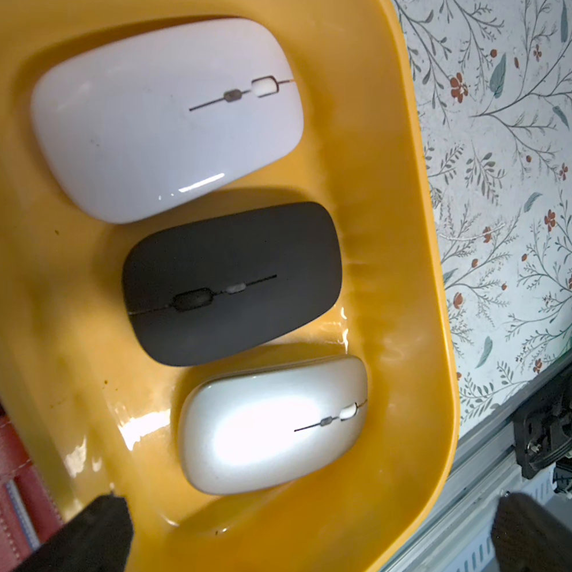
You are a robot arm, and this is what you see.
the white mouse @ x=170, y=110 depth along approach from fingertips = 9.4 cm.
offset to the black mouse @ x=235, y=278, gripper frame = 2.9 cm to the left, 2.0 cm up, 8.6 cm forward.
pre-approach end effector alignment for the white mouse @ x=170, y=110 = 5.0 cm to the left, 8.0 cm up.
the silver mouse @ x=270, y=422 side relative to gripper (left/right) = Left.
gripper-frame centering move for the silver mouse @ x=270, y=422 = 1.7 cm to the left, 4.5 cm down.
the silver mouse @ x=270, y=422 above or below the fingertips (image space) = Above.
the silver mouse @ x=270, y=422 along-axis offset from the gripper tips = 7.4 cm.
